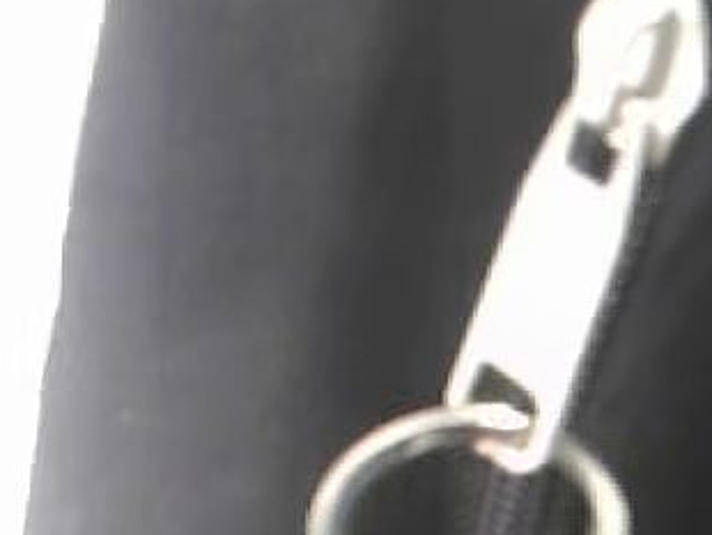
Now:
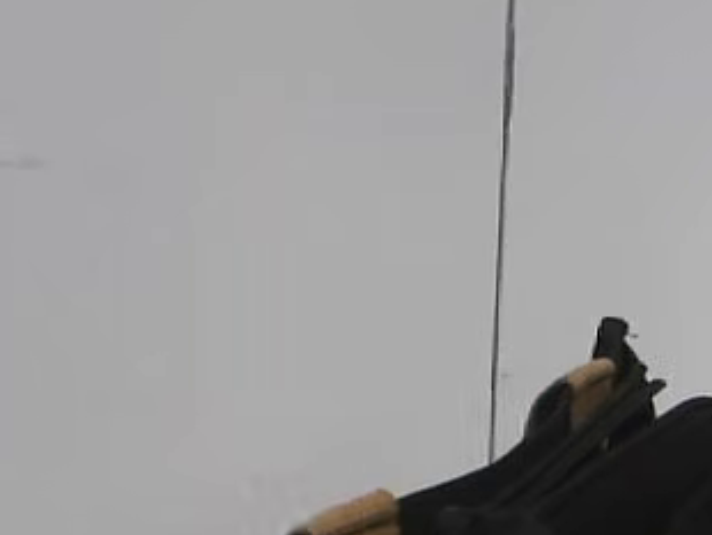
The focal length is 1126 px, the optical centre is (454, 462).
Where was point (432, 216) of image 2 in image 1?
out of view
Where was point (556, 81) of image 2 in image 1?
out of view
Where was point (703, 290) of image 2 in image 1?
out of view
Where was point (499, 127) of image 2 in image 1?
out of view
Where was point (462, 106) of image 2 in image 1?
out of view
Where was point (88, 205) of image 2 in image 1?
out of view
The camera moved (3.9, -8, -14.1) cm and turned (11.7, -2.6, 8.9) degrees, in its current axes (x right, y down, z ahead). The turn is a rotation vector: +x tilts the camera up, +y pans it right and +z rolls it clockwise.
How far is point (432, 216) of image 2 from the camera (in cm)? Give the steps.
In image 1: out of view, so can't triangulate
Depth ≈ 58.9 cm
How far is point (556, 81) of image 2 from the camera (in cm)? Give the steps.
In image 1: out of view, so can't triangulate
Depth ≈ 60.1 cm
